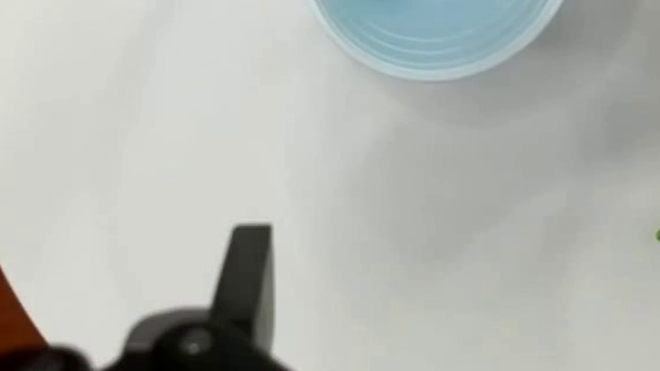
Prompt: Which is the closer of the two, the spot at (x=534, y=364) or the spot at (x=413, y=32)?
Response: The spot at (x=413, y=32) is closer.

Prompt: Tell me how far it is between the spot at (x=592, y=333) and the table near (x=582, y=253).
Response: My estimate is 0.053 m.

Prompt: What's the camera's distance to the table near (x=582, y=253)?
Response: Looks like 0.472 m.

